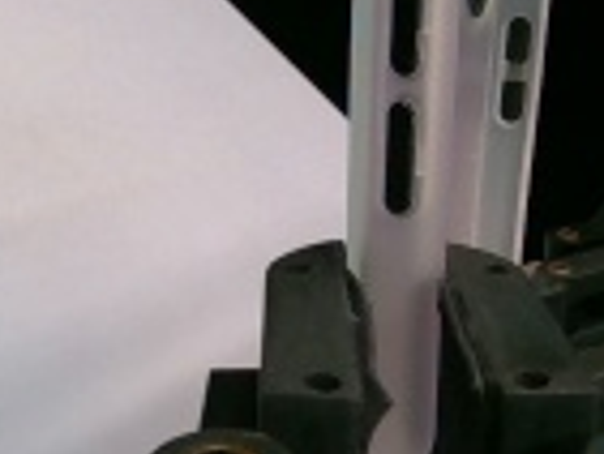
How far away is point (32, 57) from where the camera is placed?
17.29 inches

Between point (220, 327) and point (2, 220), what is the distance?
0.093 m

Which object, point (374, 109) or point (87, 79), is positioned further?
point (87, 79)

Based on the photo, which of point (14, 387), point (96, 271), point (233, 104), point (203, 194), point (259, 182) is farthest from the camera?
point (233, 104)

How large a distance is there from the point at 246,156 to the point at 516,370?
411 mm

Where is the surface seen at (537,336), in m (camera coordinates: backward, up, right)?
(-0.091, -0.011, 0.023)

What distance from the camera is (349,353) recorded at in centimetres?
8.9

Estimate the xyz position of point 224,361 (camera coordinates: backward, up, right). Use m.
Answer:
(-0.365, -0.054, -0.030)

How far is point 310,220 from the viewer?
481mm

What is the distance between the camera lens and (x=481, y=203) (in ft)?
0.529

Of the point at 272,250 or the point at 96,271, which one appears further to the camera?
the point at 272,250

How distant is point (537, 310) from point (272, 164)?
40.6 cm

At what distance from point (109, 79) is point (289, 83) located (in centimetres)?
14.6

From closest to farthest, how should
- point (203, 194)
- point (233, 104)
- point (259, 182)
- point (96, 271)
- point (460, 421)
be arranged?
point (460, 421)
point (96, 271)
point (203, 194)
point (259, 182)
point (233, 104)

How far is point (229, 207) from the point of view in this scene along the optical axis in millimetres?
445

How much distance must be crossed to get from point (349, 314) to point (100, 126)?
351mm

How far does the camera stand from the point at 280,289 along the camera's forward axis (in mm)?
103

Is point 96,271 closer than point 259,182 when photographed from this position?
Yes

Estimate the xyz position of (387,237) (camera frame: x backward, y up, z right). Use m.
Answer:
(-0.103, -0.001, 0.010)

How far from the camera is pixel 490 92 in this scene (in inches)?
6.00

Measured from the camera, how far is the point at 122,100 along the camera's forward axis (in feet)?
1.504

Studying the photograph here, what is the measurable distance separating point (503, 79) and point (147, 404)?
21.0 cm

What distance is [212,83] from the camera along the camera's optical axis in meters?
0.525
